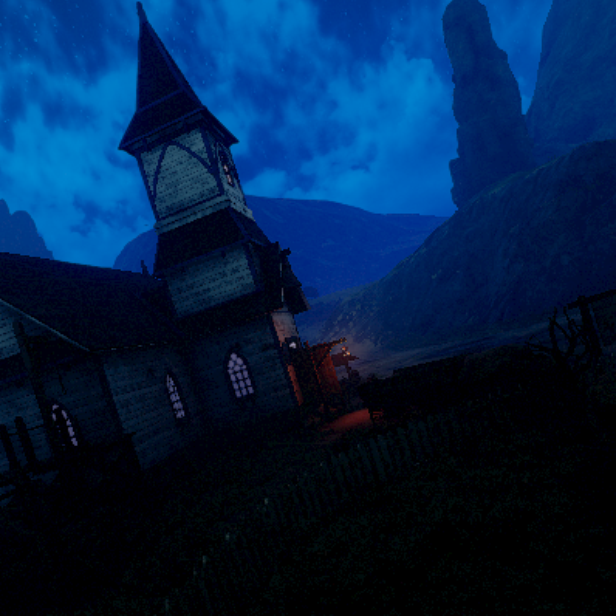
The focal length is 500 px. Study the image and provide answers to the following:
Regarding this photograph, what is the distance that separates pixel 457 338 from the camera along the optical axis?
41.4 m

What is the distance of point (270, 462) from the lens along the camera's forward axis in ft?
47.9

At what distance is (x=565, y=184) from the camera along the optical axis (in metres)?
47.2

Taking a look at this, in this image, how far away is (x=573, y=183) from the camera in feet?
152

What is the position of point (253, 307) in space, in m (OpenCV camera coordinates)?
(-2.20, 0.03, 19.51)

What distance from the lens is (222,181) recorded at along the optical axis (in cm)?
2117

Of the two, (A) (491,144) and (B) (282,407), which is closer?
(B) (282,407)

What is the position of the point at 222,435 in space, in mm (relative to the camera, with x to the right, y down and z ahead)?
(-3667, 5434, 20332)

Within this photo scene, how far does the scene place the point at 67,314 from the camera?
1569 cm

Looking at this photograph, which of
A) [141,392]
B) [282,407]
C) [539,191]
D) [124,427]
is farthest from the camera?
[539,191]

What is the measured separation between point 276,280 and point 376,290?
52.0m

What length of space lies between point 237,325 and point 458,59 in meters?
70.1

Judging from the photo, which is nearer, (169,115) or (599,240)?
(169,115)

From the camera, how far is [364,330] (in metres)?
62.6

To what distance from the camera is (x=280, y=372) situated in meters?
19.8

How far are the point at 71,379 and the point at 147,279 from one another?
14658mm

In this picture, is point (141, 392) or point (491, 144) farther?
point (491, 144)

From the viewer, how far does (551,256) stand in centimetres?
4138

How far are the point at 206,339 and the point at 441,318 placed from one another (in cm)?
3745

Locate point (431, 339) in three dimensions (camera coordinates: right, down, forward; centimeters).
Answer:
(1203, 331, 4955)

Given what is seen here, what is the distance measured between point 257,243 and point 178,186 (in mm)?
4101

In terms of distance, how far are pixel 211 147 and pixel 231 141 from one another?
3.29m

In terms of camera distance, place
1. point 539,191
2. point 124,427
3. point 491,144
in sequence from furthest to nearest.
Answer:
1. point 491,144
2. point 539,191
3. point 124,427
